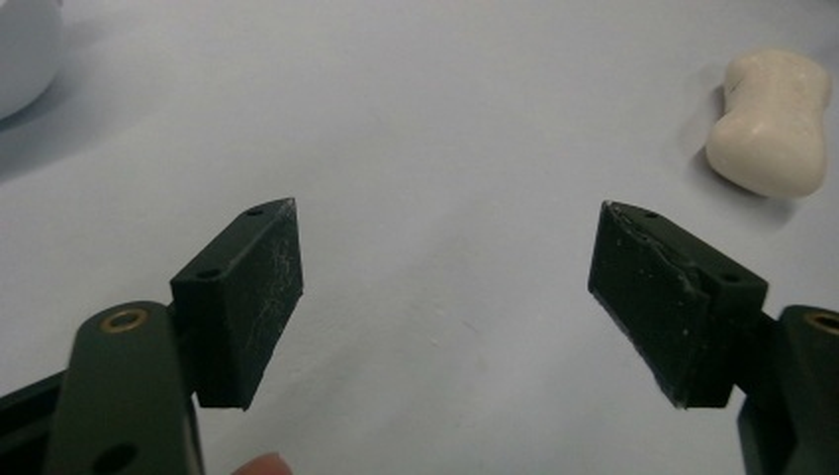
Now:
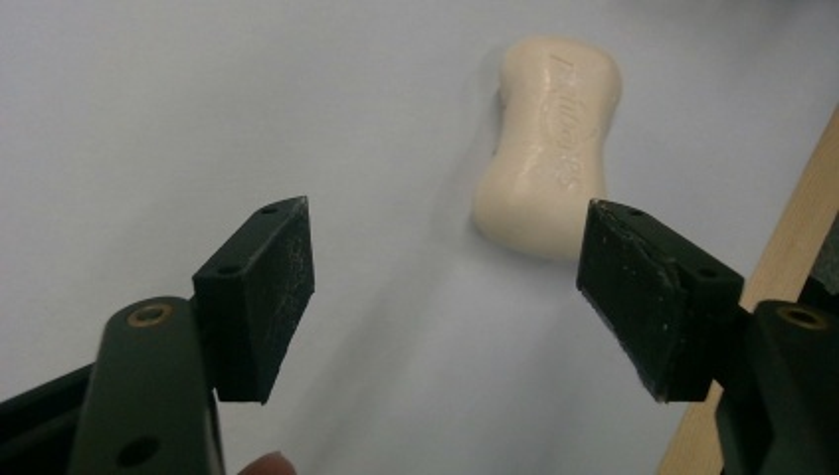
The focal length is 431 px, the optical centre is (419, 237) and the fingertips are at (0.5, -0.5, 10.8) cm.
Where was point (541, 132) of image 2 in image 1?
[778, 97]
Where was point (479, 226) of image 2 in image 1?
[711, 157]
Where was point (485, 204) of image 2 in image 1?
[721, 139]
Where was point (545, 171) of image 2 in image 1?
[782, 120]
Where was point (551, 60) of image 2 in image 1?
[782, 59]
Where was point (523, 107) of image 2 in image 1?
[761, 82]
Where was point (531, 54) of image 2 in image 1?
[765, 53]
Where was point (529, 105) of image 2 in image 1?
[767, 81]
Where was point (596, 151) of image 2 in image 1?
[819, 118]
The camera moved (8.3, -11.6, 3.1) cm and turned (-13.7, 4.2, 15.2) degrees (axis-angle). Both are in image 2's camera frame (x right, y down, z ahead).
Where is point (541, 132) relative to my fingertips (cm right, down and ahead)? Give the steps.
In image 1: (778, 97)
Lens distortion: small
With the camera's turn undone = (778, 97) rotated by (13.7, -4.2, -15.2) degrees = (707, -114)
Parallax in y = -114 - 132 = -246 px
Pixels from centre = -114 - 237 = -351 px
Depth = (focal length × move down - pixels from centre × move ahead) / parallax = (431 × (-11.6) - (-351) × 3.1) / (-246) = (-4999.6 - (-1088.1)) / (-246) = -3911.5 / (-246) = 15.9 cm
Right of the camera = (x - centre x) × depth / focal length = (541 - 419) × 15.9 / 431 = 4.5 cm
Down from the camera = (y - centre y) × depth / focal length = (132 - 237) × 15.9 / 431 = -3.9 cm
Offset = (right, down, depth) - fingertips = (4.5, -3.9, 15.9) - (0.5, -0.5, 10.8) = (4.0, -3.4, 5.1) cm
Between the fingers? no
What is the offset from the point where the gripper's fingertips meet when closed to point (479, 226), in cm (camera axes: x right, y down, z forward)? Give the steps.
In image 1: (711, 157)
Lens distortion: small
With the camera's turn undone = (711, 157) rotated by (13.7, -4.2, -15.2) degrees = (647, -26)
Parallax in y = -26 - 226 = -252 px
Pixels from centre = -26 - 237 = -263 px
Depth = (focal length × move down - pixels from centre × move ahead) / parallax = (431 × (-11.6) - (-263) × 3.1) / (-252) = (-4999.6 - (-815.3)) / (-252) = -4184.3 / (-252) = 16.6 cm
Right of the camera = (x - centre x) × depth / focal length = (479 - 419) × 16.6 / 431 = 2.3 cm
Down from the camera = (y - centre y) × depth / focal length = (226 - 237) × 16.6 / 431 = -0.4 cm
Offset = (right, down, depth) - fingertips = (2.3, -0.4, 16.6) - (0.5, -0.5, 10.8) = (1.8, 0.1, 5.8) cm
Between the fingers? no
